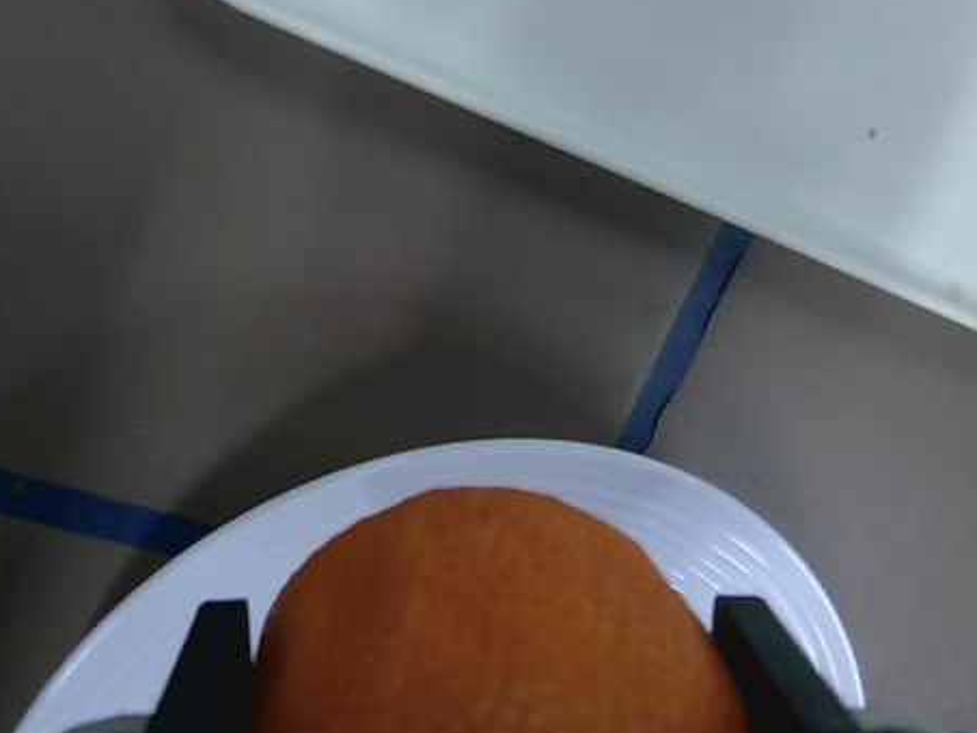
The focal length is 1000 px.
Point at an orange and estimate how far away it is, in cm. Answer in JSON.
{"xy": [479, 643], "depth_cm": 12.6}
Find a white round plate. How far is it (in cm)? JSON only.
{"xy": [714, 550], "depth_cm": 23.8}
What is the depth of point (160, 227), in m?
0.213
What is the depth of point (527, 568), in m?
0.137
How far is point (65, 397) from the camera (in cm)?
21.6
